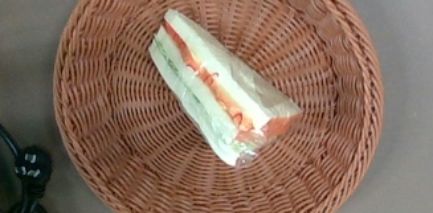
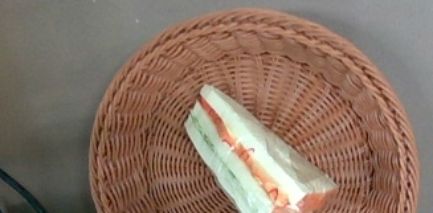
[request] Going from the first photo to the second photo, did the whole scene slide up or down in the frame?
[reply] Down.
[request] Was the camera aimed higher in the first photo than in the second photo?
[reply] No.
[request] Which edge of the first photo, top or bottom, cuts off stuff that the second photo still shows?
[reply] Top.
